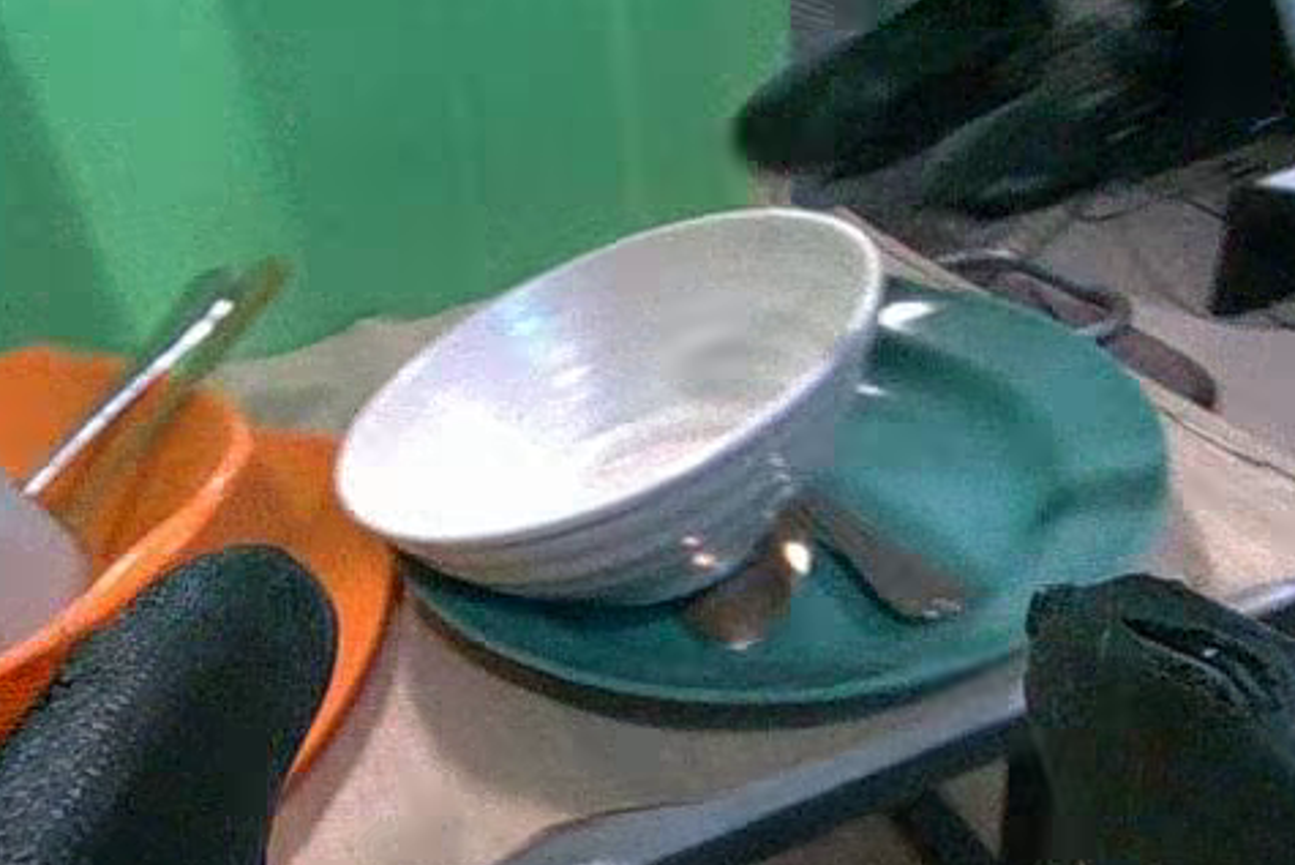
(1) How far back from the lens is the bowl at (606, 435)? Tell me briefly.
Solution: 362 millimeters from the camera.
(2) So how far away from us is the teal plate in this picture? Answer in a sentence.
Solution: That's 343 millimeters.
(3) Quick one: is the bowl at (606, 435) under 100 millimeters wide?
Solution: No.
